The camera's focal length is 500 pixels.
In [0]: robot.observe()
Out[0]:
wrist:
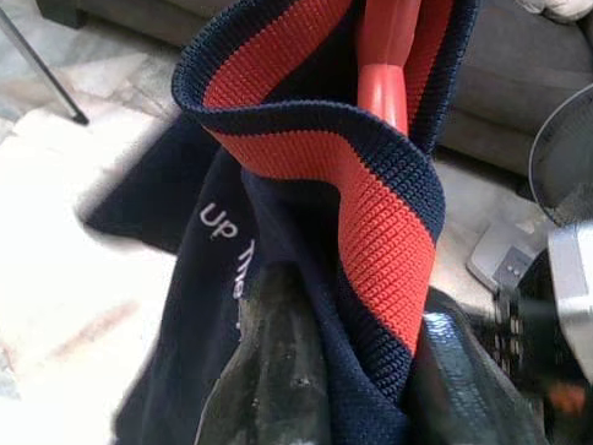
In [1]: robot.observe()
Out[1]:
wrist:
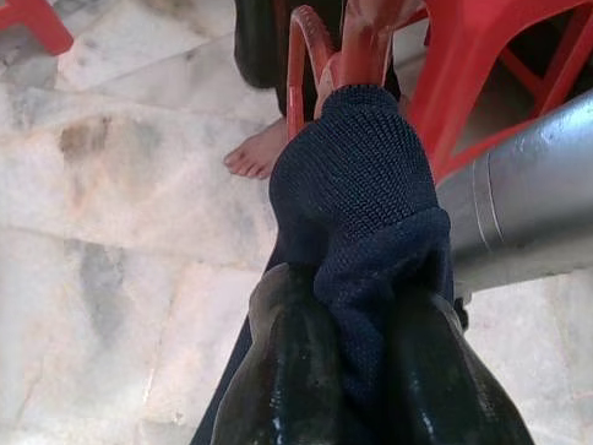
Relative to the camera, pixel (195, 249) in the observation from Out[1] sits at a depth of 0.854m.
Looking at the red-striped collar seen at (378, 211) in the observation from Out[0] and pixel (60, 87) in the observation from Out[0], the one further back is pixel (60, 87) in the observation from Out[0].
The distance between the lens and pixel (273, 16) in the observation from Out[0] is 0.073m.
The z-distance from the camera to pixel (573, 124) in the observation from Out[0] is 0.975m.
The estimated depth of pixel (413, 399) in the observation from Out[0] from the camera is 0.062m.
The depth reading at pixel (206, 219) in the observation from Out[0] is 0.148m.
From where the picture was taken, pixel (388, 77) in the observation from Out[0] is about 0.074m away.
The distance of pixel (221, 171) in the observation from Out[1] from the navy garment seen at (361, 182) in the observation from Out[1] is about 0.868m.
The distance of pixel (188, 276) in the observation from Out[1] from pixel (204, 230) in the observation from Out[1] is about 0.089m.
